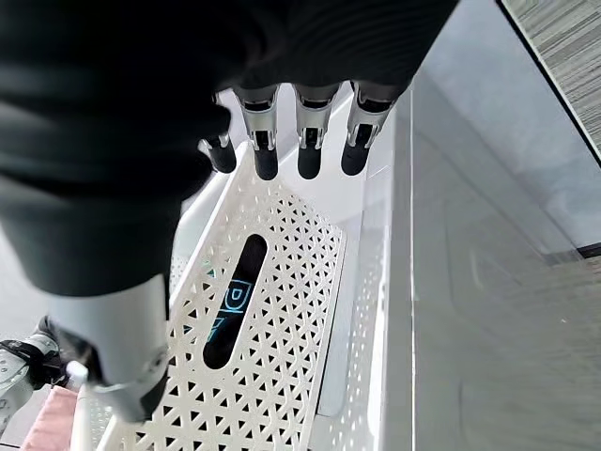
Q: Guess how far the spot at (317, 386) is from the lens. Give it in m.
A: 0.244 m
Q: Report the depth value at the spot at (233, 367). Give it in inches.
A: 8.2 in
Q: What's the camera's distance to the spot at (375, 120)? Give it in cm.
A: 13.3 cm
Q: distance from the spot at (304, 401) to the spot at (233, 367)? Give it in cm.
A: 6.9 cm
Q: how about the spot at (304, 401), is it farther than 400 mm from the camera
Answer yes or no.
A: no
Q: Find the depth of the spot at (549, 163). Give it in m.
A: 0.478 m
